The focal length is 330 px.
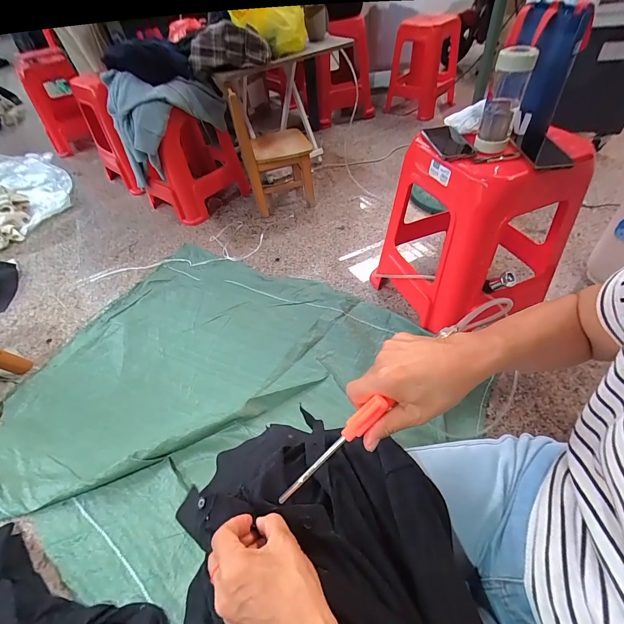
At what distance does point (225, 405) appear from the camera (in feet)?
2.973

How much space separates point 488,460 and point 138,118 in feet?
4.798

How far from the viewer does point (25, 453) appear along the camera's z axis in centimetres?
86.2

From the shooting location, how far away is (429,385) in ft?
0.956

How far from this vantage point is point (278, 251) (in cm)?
133.6

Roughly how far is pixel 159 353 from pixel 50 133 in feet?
6.764

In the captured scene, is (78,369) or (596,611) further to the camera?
(78,369)

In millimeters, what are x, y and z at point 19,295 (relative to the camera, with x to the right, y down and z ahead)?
(-1182, -67, 1316)

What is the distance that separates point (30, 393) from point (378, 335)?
41.37 inches

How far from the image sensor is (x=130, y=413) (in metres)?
0.902

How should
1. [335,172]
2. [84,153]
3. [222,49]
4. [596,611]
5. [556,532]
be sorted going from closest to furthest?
1. [596,611]
2. [556,532]
3. [222,49]
4. [335,172]
5. [84,153]

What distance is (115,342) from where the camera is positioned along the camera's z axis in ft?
3.587

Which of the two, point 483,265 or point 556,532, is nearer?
point 556,532

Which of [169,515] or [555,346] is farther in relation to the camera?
[169,515]

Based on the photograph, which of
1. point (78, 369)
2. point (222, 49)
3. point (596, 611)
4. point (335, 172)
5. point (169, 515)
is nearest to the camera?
point (596, 611)

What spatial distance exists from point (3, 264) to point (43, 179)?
0.865 m

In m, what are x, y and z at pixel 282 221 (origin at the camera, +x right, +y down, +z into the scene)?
(-0.133, -0.408, 1.465)

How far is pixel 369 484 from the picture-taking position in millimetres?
366

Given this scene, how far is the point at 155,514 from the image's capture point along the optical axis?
0.751 metres

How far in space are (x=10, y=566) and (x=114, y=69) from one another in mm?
1468

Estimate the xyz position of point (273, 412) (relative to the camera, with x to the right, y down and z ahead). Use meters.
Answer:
(-0.104, 0.269, 0.872)

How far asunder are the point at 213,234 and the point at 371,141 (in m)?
1.127

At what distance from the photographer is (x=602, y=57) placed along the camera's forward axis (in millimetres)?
1290
